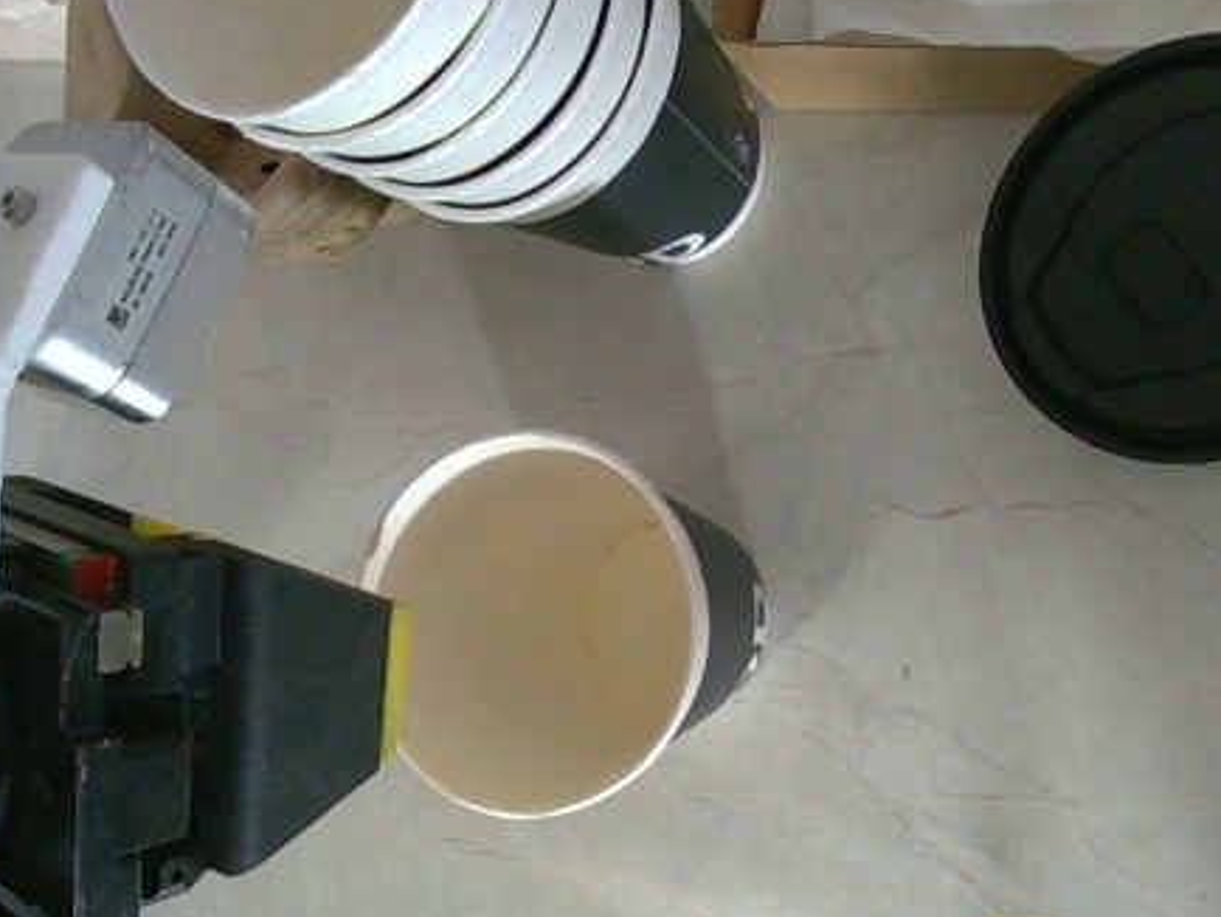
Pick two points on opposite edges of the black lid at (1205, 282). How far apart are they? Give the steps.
Real size ≈ 8.6 cm
Edge pixels: (1205, 37), (1205, 459)
Size in pixels = 459 − 37 = 422 px
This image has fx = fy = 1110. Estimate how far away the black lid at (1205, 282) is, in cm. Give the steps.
Distance = focal length × real size ÷ size in pixels = 1110 × 8.6 ÷ 422 = 22.6 cm
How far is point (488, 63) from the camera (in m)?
0.205
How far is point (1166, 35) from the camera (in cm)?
26.4
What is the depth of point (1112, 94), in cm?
23.1
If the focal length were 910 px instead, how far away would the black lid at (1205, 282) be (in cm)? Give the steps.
Distance = focal length × real size ÷ size in pixels = 910 × 8.6 ÷ 422 = 18.5 cm
